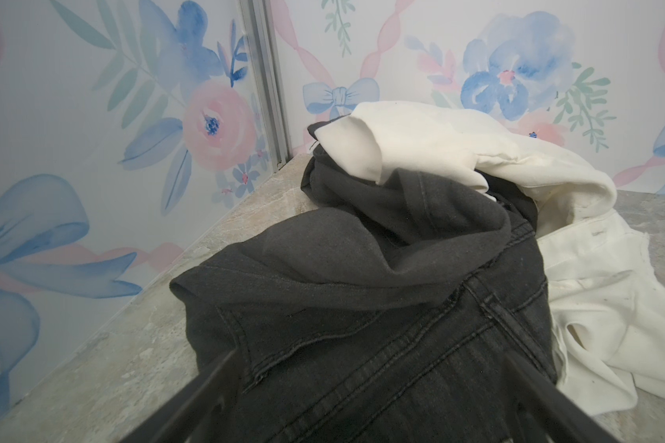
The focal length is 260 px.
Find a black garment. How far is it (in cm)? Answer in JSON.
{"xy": [371, 306], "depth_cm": 17.1}
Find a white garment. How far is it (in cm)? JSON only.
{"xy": [633, 338], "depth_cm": 17.6}
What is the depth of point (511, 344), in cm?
16.4
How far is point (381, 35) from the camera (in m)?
0.412
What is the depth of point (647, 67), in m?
0.359
